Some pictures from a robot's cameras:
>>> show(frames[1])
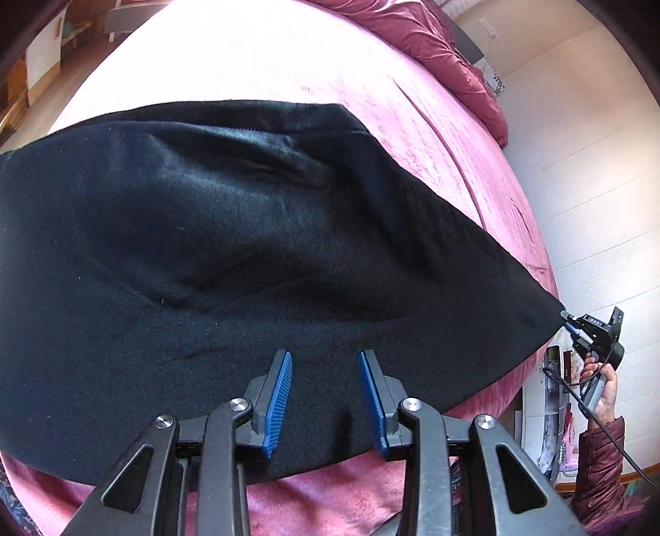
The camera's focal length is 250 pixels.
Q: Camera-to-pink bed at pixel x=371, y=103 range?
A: 27.7 cm
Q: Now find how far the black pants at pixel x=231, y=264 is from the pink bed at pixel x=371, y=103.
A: 30.1 cm
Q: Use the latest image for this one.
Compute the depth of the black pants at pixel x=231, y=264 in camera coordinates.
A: 13.8 cm
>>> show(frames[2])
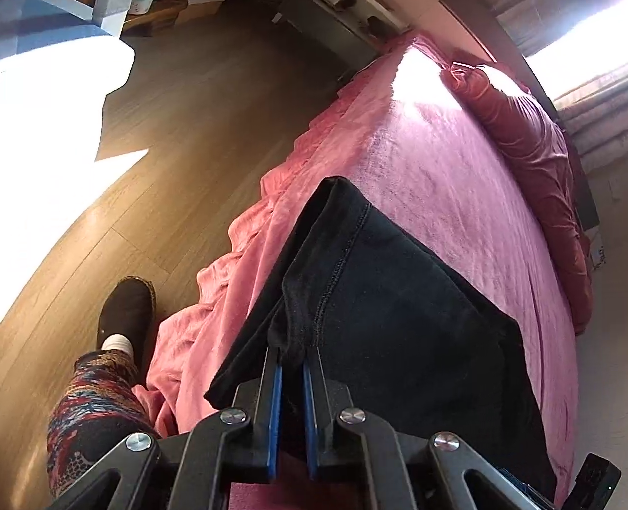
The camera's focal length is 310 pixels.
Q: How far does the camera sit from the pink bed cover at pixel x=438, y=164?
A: 45.4 cm
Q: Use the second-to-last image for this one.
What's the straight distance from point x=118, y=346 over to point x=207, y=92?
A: 20.6 cm
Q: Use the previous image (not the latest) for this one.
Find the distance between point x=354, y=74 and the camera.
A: 29.3 cm
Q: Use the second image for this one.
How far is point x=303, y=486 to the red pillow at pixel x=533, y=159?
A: 130.9 cm
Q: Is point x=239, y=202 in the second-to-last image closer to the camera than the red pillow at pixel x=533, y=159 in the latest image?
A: Yes
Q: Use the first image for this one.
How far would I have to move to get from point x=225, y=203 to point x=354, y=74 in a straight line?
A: 34.1 cm
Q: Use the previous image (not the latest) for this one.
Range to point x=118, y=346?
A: 9.8 cm
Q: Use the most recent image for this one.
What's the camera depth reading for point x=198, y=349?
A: 27.4 cm
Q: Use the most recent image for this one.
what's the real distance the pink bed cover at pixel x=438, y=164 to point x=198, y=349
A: 43.4 cm
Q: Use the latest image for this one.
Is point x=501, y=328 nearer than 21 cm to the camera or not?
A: No
